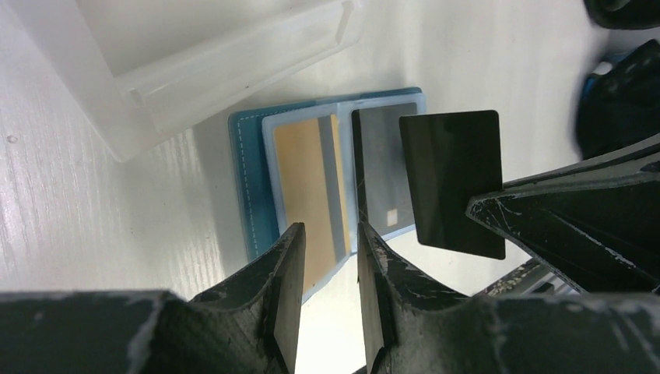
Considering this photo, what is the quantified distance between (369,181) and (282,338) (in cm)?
14.2

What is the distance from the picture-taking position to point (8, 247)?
122 mm

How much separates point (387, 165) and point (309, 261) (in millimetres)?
83

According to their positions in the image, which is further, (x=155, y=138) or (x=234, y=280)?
(x=155, y=138)

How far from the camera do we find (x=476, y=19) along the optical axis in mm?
275

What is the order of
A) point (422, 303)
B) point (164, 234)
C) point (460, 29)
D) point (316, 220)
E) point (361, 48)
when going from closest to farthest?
point (422, 303) → point (164, 234) → point (316, 220) → point (361, 48) → point (460, 29)

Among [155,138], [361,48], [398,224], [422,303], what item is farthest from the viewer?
[398,224]

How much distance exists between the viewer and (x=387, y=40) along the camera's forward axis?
0.717ft

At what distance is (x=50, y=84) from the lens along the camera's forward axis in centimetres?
12.1

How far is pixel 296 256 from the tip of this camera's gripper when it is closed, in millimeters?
37

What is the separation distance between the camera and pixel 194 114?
125 millimetres

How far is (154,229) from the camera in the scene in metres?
0.151

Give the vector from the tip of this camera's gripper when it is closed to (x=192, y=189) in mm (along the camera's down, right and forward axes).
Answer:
(-18, -65, 9)

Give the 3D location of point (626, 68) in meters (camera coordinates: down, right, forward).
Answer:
(-0.148, 0.361, 0.412)

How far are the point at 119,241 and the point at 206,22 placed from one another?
104 millimetres

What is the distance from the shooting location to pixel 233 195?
6.72 inches

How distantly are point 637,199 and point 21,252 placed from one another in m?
0.234

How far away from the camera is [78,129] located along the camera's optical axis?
0.421ft

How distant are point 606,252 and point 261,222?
6.03 inches

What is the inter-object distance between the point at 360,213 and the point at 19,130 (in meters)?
0.164

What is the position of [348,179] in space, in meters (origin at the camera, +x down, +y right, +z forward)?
(-0.005, 0.008, 0.203)

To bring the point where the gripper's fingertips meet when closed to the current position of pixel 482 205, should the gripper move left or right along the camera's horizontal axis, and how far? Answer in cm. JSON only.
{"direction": "right", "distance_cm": 7.8}

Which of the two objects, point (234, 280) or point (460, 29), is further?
point (460, 29)

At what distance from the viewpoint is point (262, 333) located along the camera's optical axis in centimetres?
6.1

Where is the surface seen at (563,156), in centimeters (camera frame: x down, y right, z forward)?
(-4.2, 30.2, 44.0)

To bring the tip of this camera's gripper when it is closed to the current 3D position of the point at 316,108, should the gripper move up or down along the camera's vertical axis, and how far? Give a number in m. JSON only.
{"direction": "up", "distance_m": 0.060}

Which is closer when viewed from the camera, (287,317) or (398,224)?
(287,317)
